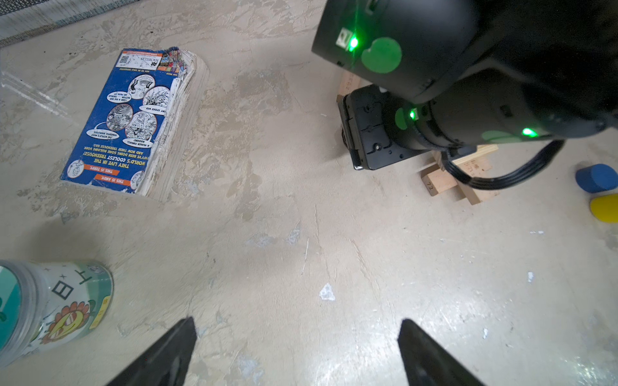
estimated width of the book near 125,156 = 13.3 centimeters.
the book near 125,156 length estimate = 19.7 centimeters.
